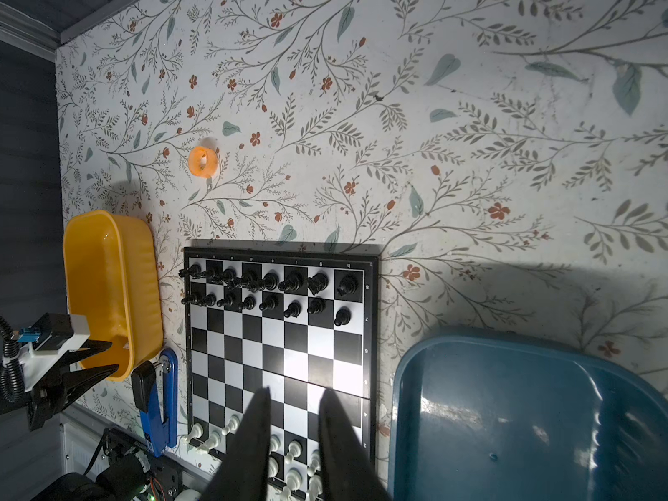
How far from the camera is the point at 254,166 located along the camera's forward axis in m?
0.354

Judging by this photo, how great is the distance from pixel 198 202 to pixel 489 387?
403mm

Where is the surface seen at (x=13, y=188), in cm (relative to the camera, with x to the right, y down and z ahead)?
(-65.2, -11.9, 48.4)

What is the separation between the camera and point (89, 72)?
18.19 inches

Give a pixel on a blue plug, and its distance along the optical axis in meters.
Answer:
(27,335), 0.267 meters

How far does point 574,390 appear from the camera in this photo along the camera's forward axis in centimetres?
26.0

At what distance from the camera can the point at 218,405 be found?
15.00 inches

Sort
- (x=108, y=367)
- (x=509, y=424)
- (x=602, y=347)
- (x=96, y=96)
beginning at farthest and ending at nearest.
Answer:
(x=96, y=96)
(x=108, y=367)
(x=509, y=424)
(x=602, y=347)

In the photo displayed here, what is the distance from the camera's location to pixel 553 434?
268 millimetres

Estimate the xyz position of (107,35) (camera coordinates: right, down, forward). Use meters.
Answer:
(-0.398, -0.356, 0.437)

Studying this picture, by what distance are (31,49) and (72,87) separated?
14.8 centimetres

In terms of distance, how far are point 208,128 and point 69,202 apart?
1.309 feet

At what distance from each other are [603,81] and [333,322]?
0.294 meters

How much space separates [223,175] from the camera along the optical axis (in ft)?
1.222

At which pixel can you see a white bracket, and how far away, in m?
(79, 332), 0.304 m

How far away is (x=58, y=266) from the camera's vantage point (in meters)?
0.562

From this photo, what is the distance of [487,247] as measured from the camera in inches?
10.89

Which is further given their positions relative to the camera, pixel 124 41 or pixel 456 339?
pixel 124 41

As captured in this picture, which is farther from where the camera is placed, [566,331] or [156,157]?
[156,157]
